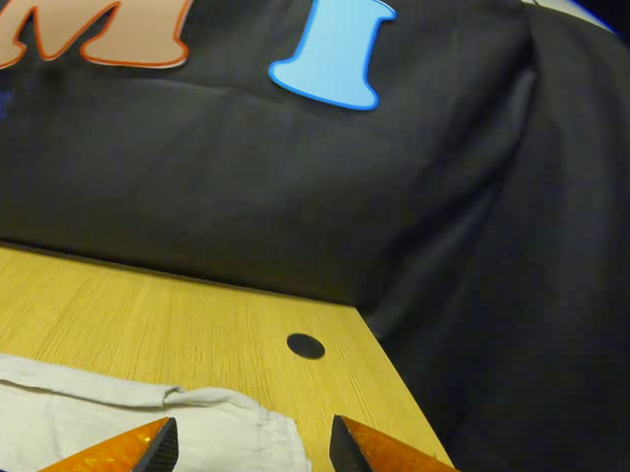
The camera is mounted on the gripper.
Give the depth of the table at [132, 313] relative to the camera.
A: 146.7 centimetres B: 16.7 centimetres C: 71.1 centimetres D: 34.5 centimetres
D
Checking: how far is point [425, 304] from the table at [132, 313]?
A: 53.8 centimetres B: 31.5 centimetres C: 18.4 centimetres D: 10.7 centimetres
A
What's the camera's distance to point [343, 53]?
A: 69.2 centimetres B: 43.1 centimetres C: 111.1 centimetres D: 26.9 centimetres
B
Report the depth value at point [322, 457].
A: 47.6 centimetres B: 22.7 centimetres
B
